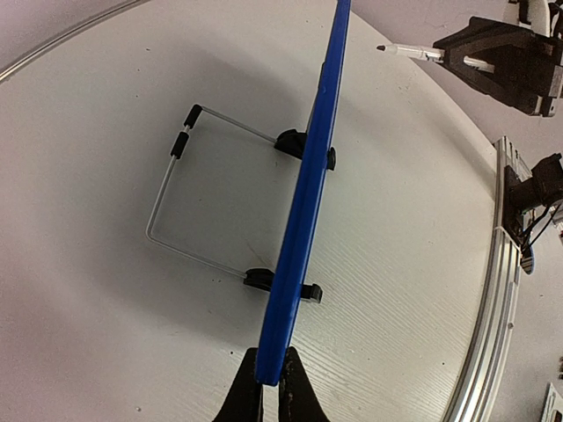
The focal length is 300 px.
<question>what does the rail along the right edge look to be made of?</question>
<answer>Silver metal, probably aluminum</answer>
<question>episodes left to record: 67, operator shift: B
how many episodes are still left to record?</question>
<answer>There are 67 episodes left to record.</answer>
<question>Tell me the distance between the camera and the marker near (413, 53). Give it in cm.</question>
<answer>Around 16.8 cm</answer>
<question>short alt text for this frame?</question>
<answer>Wrist view of a blue bar over a pale tabletop</answer>
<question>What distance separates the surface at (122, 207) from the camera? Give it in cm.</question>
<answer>Around 25.2 cm</answer>
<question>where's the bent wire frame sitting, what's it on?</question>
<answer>The bent wire frame is lying on the pale table surface.</answer>
